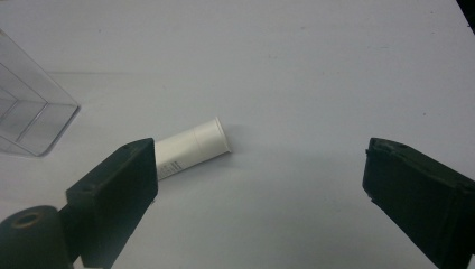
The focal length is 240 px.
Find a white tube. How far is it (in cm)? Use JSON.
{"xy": [196, 145], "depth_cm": 15.8}
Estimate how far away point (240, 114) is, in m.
0.19
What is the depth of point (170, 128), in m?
0.20
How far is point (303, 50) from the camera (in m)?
0.22
